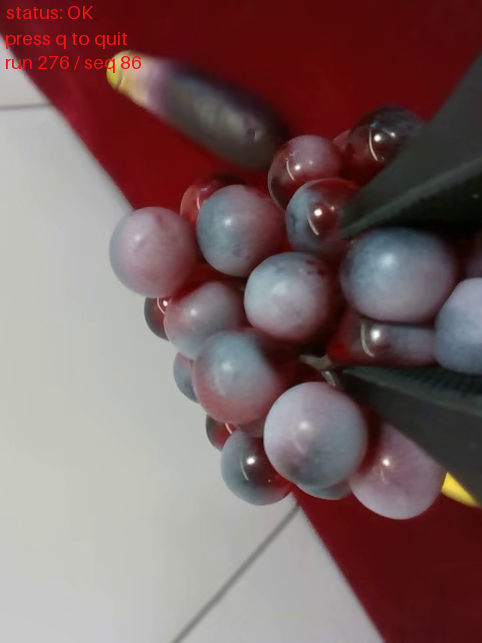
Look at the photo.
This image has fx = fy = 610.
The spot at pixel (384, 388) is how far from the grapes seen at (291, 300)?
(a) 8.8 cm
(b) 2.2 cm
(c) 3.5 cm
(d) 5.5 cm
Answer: b
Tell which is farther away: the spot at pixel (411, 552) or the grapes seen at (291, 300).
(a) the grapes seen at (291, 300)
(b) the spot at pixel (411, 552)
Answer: b
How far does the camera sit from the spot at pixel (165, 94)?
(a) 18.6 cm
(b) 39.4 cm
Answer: b
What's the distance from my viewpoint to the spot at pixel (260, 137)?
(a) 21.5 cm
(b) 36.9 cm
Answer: b
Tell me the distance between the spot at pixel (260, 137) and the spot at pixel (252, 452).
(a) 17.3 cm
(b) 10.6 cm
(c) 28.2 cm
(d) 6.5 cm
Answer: c
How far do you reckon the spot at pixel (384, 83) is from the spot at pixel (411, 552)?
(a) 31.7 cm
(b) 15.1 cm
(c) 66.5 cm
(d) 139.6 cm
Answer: a
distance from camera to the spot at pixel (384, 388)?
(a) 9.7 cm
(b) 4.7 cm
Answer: a
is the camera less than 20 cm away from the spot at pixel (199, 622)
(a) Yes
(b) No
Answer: b
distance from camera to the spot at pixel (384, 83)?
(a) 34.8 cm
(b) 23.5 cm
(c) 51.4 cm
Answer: a
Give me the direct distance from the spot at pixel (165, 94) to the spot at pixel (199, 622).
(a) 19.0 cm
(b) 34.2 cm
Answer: b
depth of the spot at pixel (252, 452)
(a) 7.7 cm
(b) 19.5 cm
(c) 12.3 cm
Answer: c
